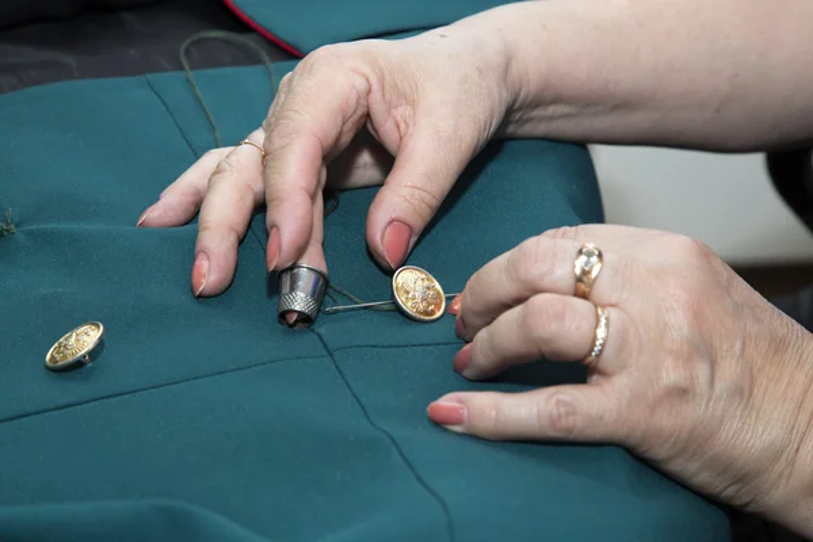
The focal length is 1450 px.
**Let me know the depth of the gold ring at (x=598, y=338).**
I'd say 51.8 cm.

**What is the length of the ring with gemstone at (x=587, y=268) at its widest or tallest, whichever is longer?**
Roughly 2.0 cm.

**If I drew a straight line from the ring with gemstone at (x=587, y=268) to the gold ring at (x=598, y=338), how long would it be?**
2.7 cm

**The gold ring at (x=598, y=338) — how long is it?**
About 2.1 cm, I think.

